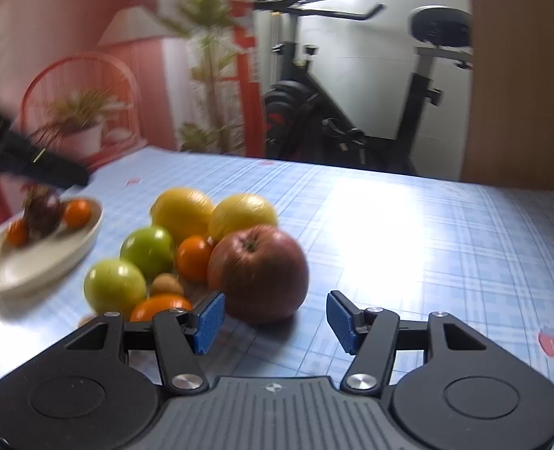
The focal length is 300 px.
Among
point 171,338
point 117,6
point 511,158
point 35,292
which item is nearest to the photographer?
point 171,338

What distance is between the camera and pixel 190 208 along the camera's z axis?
25.5 cm

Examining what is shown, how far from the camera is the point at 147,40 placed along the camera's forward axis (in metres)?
0.791

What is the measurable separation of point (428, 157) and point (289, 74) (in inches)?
26.81

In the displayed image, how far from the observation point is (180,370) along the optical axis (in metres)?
0.061

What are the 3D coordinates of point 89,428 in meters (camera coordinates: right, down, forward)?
(-0.034, 0.037, 0.037)

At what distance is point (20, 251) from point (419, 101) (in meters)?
1.006

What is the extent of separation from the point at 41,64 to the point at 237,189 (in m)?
0.823

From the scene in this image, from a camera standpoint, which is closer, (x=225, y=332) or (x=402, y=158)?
(x=225, y=332)

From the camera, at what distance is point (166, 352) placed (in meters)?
0.068

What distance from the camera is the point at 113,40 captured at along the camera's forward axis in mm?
717

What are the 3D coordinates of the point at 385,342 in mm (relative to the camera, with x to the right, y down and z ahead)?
(30, 32, 74)

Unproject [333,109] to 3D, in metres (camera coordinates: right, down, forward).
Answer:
(0.213, -0.431, 1.044)

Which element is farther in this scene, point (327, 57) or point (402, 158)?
point (327, 57)

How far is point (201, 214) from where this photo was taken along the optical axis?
25.8 centimetres

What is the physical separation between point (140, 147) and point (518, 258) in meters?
1.052

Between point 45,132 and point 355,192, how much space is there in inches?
36.17

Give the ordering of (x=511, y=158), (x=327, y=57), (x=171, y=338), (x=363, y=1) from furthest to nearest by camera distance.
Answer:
(x=327, y=57)
(x=363, y=1)
(x=511, y=158)
(x=171, y=338)

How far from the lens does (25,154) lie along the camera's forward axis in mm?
112

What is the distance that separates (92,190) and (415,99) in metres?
0.883

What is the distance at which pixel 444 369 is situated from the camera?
0.182ft

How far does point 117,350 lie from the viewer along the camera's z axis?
65mm
